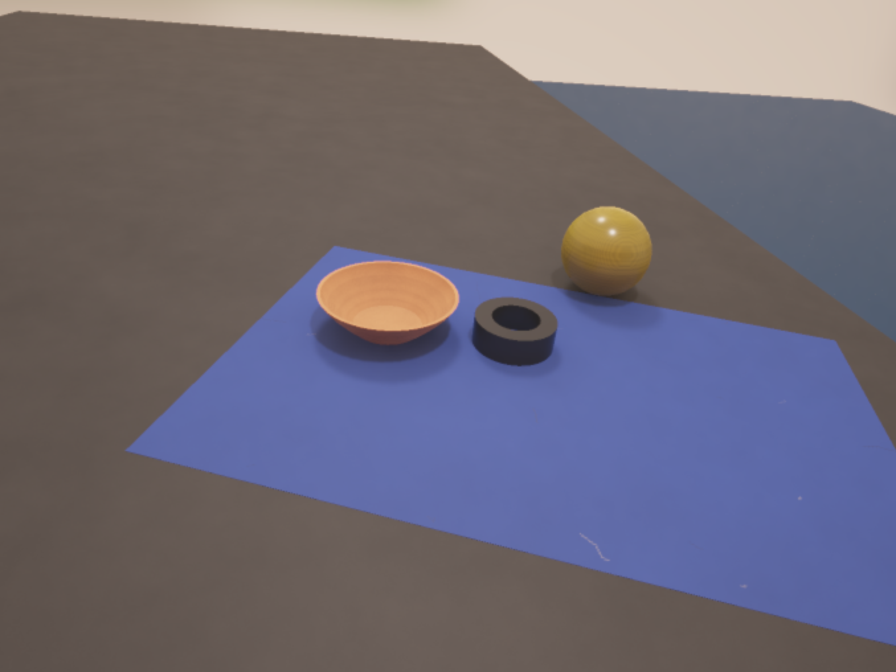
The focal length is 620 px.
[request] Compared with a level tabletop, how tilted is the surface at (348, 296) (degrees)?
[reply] 45
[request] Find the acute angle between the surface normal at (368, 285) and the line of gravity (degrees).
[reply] 47
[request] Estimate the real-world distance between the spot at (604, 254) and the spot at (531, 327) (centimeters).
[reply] 7.7
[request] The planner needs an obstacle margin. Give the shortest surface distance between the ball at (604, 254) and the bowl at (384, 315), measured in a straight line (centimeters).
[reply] 9.6
